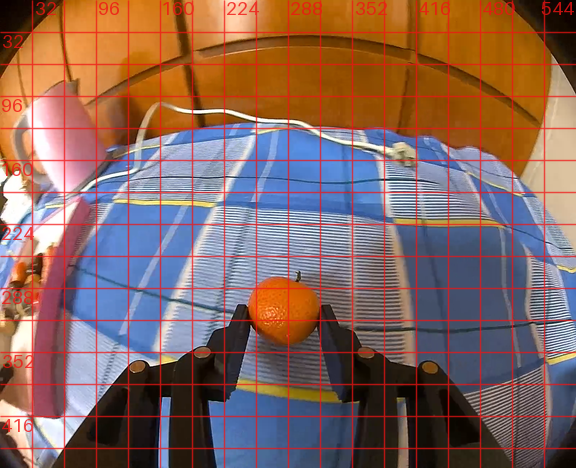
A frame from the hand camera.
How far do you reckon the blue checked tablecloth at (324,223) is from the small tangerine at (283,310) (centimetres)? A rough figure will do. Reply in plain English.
roughly 11 centimetres
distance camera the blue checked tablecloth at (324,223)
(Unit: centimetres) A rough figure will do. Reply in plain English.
It's about 20 centimetres away.
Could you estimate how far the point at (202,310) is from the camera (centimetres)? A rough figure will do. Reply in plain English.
About 15 centimetres from the camera.
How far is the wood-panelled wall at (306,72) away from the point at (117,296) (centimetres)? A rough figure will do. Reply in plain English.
approx 40 centimetres
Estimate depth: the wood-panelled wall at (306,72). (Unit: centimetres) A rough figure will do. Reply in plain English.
28 centimetres or so.
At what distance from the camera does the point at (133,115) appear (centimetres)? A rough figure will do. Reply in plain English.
The depth is 35 centimetres.
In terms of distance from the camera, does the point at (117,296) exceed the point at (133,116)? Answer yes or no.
no
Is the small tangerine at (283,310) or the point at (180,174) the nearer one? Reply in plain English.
The small tangerine at (283,310), I think.
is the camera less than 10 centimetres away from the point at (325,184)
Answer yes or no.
no
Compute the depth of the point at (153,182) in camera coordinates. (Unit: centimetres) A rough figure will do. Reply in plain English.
Looks like 26 centimetres.
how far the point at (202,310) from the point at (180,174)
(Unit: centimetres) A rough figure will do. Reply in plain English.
I'd say 20 centimetres.
